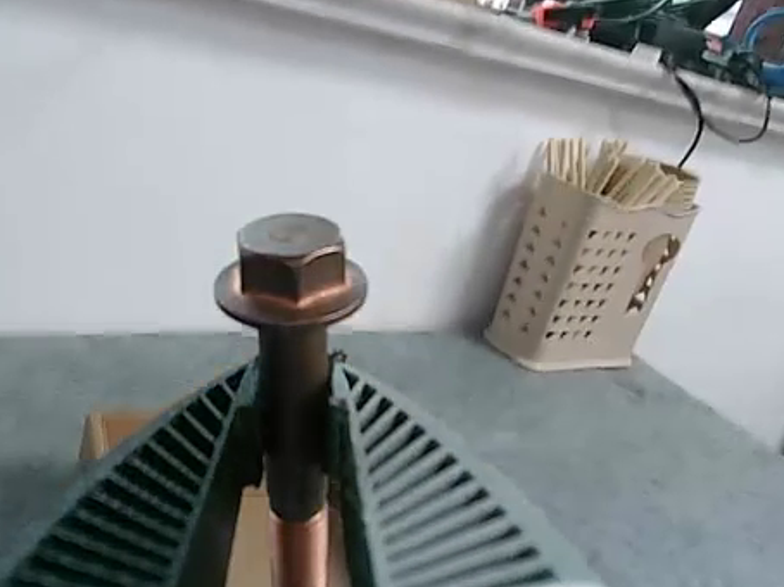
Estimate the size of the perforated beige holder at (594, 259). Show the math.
Real size ≈ 16.7 cm
Edges: (558, 368), (614, 203)
Size in pixels = √((614 − 558)² + (368 − 203)²) = 174 px
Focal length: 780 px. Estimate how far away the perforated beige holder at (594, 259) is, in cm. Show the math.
Depth = focal length × real size ÷ size in pixels = 780 × 16.7 ÷ 174 = 74.9 cm
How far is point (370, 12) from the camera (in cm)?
56.4
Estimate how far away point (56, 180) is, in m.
0.51
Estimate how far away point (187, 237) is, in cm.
57.6
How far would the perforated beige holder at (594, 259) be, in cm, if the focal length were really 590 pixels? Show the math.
Depth = focal length × real size ÷ size in pixels = 590 × 16.7 ÷ 174 = 56.6 cm
